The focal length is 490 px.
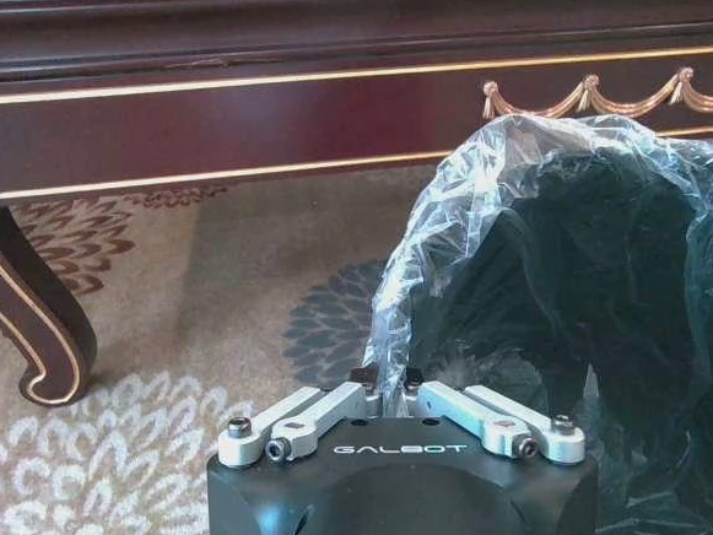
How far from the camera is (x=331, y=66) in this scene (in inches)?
17.16

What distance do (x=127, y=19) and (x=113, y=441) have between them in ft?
1.67

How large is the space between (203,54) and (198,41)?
1.3 centimetres

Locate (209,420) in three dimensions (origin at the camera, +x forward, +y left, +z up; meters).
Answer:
(0.646, 0.197, -0.204)

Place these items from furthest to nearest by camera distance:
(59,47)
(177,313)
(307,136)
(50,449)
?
(177,313), (50,449), (307,136), (59,47)

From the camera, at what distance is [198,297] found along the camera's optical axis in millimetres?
848

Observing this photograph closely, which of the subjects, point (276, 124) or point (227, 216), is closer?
point (276, 124)

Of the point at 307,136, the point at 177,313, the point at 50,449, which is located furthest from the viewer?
the point at 177,313

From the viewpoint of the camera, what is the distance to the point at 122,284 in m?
0.89

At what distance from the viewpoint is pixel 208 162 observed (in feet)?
1.58

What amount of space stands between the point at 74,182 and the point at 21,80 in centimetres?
10.1

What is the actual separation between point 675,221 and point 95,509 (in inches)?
25.14

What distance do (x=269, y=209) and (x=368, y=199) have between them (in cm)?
21.8

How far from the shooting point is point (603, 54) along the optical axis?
1.506 feet

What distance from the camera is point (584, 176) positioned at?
0.675ft

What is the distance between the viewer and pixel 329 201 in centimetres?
106.4

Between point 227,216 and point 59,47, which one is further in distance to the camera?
point 227,216

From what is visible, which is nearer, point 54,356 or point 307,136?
point 307,136

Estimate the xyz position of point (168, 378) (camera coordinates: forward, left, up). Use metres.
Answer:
(0.709, 0.276, -0.163)

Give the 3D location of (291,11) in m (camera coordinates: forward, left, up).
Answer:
(0.392, 0.053, 0.209)

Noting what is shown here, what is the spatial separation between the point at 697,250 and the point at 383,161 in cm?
34.1

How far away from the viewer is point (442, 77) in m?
0.45

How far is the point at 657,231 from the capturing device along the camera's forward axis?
0.21m
